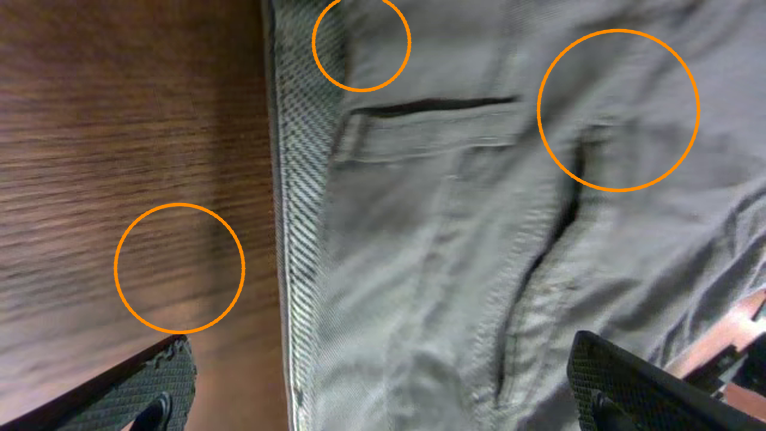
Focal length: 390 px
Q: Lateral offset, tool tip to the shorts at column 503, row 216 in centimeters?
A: 5.0 centimetres right
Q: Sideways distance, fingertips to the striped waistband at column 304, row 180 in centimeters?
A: 2.1 centimetres left
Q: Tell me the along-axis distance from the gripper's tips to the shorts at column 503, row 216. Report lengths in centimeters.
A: 7.3 centimetres
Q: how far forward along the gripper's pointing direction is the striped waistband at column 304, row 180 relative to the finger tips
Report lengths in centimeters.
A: 3.1 centimetres
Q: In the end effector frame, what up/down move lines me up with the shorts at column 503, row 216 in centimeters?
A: 0.2 centimetres up
